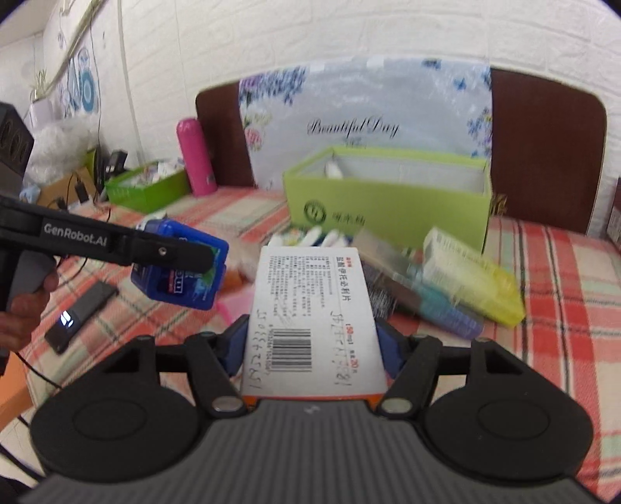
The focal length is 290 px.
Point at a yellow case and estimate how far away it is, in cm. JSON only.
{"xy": [473, 278], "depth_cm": 23.3}
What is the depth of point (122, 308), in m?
0.33
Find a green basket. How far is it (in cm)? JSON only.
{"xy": [147, 189], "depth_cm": 58.7}
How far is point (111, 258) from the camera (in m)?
0.10
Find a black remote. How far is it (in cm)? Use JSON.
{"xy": [79, 313], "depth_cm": 31.1}
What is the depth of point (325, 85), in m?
0.45
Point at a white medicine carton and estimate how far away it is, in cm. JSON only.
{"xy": [313, 310], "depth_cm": 13.6}
